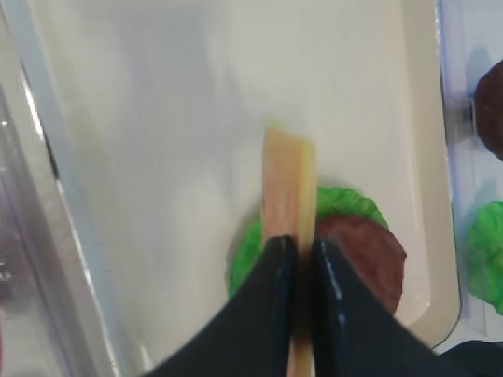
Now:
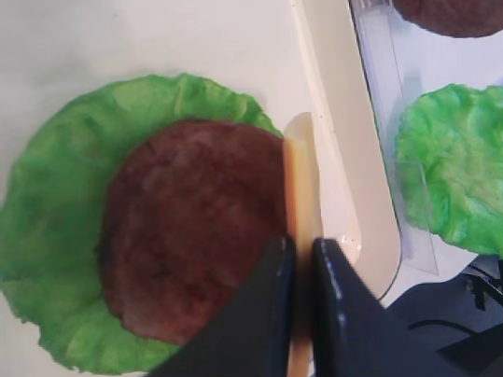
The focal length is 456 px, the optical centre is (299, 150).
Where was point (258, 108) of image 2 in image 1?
[374, 207]
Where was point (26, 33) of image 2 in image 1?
[259, 153]
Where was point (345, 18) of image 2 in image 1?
[441, 150]
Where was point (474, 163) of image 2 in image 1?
out of view
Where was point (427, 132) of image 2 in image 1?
[493, 228]
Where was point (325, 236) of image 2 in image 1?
[404, 290]
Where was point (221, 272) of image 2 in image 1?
hidden
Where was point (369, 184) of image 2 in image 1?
[442, 259]
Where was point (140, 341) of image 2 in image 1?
hidden
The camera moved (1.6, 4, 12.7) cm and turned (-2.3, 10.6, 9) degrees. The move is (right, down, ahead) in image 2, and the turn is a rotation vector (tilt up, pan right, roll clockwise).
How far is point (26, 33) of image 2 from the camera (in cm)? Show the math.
In image 1: (259, 153)
Lens distortion: small
With the camera's turn undone = (259, 153) rotated by (2.3, -10.6, -9) degrees = (171, 148)
Disparity in x = 171 - 26 = 145 px
Pixels from centre = 171 - 299 = -128 px
Depth = (focal length * move right - pixels from centre * move ahead) / disparity = (456 * 1.6 - (-128) * 12.7) / 145 = (729.6 - (-1625.6)) / 145 = 2355.2 / 145 = 16.2 cm
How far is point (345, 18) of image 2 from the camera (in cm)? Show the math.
In image 1: (441, 150)
Lens distortion: small
With the camera's turn undone = (441, 150) rotated by (2.3, -10.6, -9) degrees = (350, 117)
Disparity in y = 117 - 18 = 99 px
Pixels from centre = 117 - 150 = -33 px
Depth = (focal length * move down - pixels from centre * move ahead) / disparity = (456 * 4 - (-33) * 12.7) / 99 = (1824 - (-419.1)) / 99 = 2243.1 / 99 = 22.7 cm
